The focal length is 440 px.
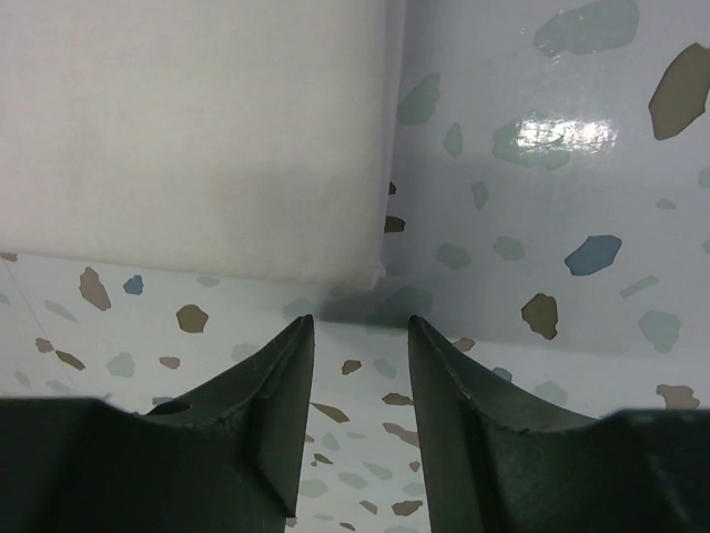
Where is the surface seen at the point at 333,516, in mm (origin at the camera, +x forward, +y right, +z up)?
(241, -17, -135)

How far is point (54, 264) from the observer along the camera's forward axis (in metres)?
0.162

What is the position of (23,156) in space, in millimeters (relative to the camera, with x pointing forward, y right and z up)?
(113, -89, 31)

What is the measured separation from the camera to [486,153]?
114mm

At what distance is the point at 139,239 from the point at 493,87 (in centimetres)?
10.3

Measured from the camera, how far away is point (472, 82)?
4.12 inches

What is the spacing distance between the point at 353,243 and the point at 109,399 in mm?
164

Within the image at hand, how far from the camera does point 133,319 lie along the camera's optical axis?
173 mm

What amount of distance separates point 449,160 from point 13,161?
116mm

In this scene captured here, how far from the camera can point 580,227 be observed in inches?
4.79

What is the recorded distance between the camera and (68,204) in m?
0.120

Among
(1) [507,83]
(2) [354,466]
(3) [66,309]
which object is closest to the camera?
(1) [507,83]

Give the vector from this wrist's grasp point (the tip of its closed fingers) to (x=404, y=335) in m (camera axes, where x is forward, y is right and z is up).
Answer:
(0.006, 0.016, -0.004)

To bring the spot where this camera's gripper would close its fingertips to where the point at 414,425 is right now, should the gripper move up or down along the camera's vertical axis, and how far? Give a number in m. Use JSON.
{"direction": "down", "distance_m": 0.046}

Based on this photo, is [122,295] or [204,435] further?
[122,295]

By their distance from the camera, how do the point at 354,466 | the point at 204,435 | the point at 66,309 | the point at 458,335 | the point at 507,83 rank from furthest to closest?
the point at 354,466 → the point at 66,309 → the point at 458,335 → the point at 507,83 → the point at 204,435

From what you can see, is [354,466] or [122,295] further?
[354,466]

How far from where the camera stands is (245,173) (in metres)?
0.110

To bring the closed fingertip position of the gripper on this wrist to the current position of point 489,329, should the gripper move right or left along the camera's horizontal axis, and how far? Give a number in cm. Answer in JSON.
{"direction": "right", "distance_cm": 4.4}

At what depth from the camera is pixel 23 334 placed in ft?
0.622

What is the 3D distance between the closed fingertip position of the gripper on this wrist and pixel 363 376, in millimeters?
31

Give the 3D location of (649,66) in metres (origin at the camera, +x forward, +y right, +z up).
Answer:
(0.097, 0.064, 0.047)

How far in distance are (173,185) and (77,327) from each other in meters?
0.108

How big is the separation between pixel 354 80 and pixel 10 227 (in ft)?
0.356

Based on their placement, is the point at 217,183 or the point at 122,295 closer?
the point at 217,183

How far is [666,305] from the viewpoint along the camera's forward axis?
0.432ft

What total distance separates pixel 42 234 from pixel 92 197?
0.078 ft
